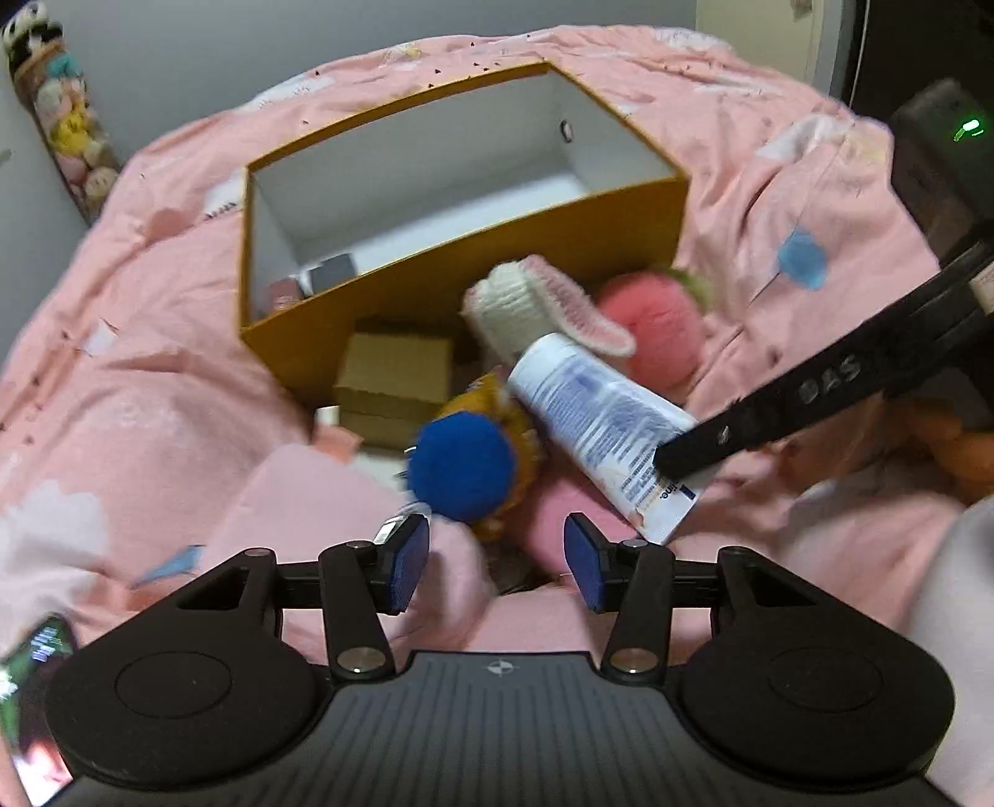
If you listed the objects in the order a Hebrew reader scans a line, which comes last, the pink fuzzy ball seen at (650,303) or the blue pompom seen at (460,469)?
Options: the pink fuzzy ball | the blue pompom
the blue pompom
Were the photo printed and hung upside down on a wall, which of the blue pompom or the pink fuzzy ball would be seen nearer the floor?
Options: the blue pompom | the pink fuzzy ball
the pink fuzzy ball
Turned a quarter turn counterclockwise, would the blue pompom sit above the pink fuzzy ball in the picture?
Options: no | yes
no
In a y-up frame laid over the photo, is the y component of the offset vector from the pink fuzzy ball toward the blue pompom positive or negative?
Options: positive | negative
negative
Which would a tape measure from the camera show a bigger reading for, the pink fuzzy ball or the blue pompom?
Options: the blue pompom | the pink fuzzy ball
the pink fuzzy ball
